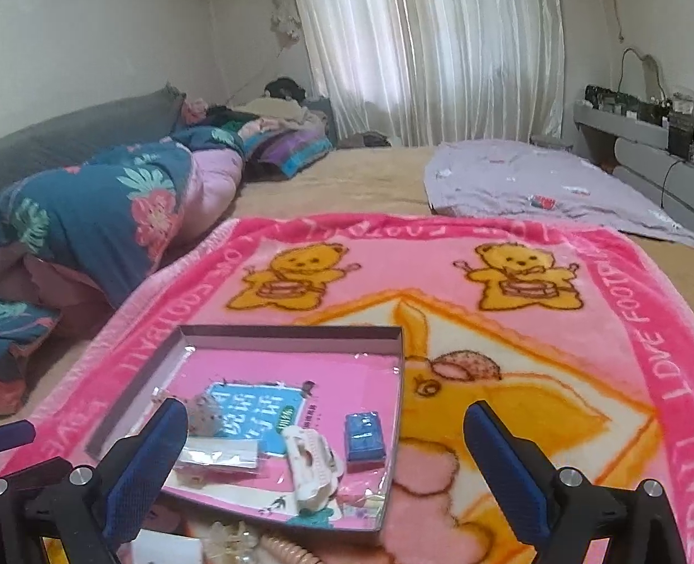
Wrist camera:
- Which is the closer of the two, pixel (236, 400) or pixel (234, 349)?
- pixel (236, 400)
- Work out how far pixel (481, 484) is from pixel (150, 65). Measure in mm.
- 2561 mm
- depth from camera for pixel (481, 484)
Measure in mm.
- 231 mm
- Who's closer to the camera, pixel (507, 527) or pixel (125, 330)?
- pixel (507, 527)
- What distance separates pixel (482, 278) from the camera? Measure in mm.
- 495 mm
- What's the camera's distance to pixel (150, 65)? Measure in mm.
- 1648 mm
